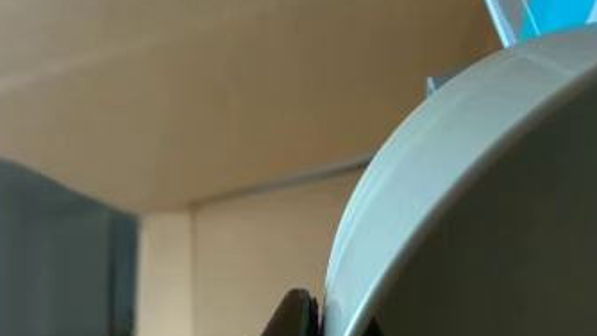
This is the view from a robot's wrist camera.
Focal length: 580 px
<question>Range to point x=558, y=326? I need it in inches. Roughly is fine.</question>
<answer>Approximately 5 inches.</answer>
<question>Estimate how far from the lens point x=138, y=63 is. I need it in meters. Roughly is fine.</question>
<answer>Approximately 0.75 meters.</answer>
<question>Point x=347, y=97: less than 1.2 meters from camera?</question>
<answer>Yes.</answer>
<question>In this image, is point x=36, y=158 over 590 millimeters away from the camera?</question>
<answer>Yes.</answer>
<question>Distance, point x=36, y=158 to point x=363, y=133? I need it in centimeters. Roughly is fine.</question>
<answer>Approximately 57 centimeters.</answer>
